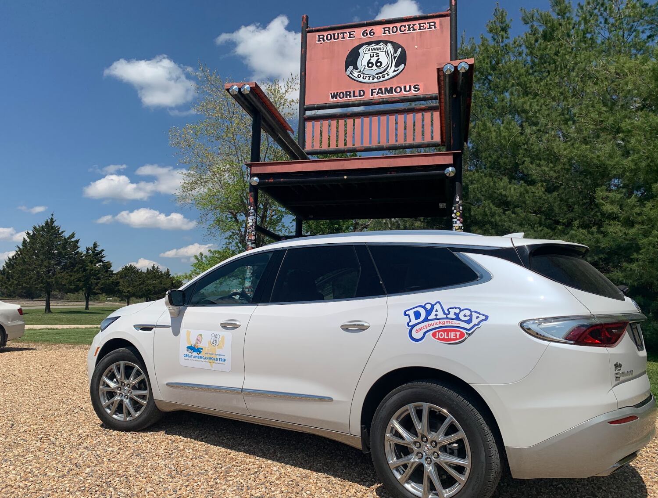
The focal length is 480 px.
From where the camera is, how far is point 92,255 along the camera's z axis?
5534 cm

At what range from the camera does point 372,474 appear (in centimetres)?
339

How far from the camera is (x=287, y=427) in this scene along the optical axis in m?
3.41

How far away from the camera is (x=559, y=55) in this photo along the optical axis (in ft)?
46.7

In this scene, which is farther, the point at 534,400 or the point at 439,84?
the point at 439,84

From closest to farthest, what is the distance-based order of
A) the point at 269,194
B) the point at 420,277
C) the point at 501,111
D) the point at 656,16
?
1. the point at 420,277
2. the point at 269,194
3. the point at 656,16
4. the point at 501,111

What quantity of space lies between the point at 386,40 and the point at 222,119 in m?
16.8

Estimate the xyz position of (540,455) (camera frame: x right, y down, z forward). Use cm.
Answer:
(110, 107, 250)

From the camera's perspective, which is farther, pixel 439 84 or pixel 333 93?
pixel 333 93

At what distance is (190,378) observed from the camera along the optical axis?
3891 mm

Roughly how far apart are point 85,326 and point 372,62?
18.6 m

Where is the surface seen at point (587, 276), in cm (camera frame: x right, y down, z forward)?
(157, 17, 293)

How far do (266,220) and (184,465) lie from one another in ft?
70.5

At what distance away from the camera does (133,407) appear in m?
4.25

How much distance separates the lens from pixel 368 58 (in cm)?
873

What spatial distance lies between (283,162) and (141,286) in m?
60.5

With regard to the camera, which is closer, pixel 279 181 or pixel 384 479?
pixel 384 479

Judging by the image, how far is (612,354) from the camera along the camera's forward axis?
99.4 inches

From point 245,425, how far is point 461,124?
476 centimetres

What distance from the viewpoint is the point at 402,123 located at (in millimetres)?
8633

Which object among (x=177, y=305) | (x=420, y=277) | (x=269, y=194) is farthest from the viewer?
(x=269, y=194)

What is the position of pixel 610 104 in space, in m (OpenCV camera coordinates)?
(6.56, -3.36, 11.22)

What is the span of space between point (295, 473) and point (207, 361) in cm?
108
